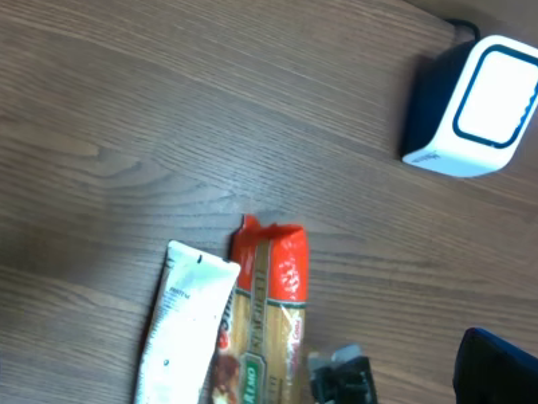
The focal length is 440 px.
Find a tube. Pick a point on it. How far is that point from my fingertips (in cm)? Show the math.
Where the fingertips would meet: pixel (215, 353), depth ≈ 9.5 cm
Tube: pixel (197, 279), depth ≈ 39.2 cm
Ahead = object depth − fingertip depth = 39.2 − 9.5 = 29.7 cm
Right of the fingertips ≈ -1.9 cm
Down from the fingertips ≈ 3.9 cm
Distance = √(ahead² + right² + down²) = √(29.7² + (-1.9)² + 3.9²) = 30.0 cm
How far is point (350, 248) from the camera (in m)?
0.444
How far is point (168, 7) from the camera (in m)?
0.401
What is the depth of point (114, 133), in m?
0.391
